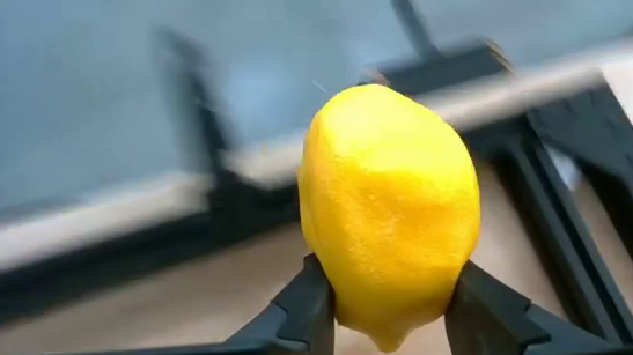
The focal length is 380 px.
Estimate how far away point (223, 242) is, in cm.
16.8
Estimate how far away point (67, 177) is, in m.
0.182
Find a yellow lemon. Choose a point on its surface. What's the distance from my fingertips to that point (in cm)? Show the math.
Where the fingertips would meet: pixel (402, 274), depth ≈ 10.9 cm
Yellow lemon: pixel (388, 178), depth ≈ 8.5 cm
Ahead = object depth − fingertip depth = 8.5 − 10.9 = -2.4 cm
Right of the fingertips ≈ -0.6 cm
Down from the fingertips ≈ -2.6 cm
Straight-line distance = √(ahead² + right² + down²) = √((-2.4)² + (-0.6)² + (-2.6)²) = 3.6 cm
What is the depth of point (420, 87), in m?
0.212
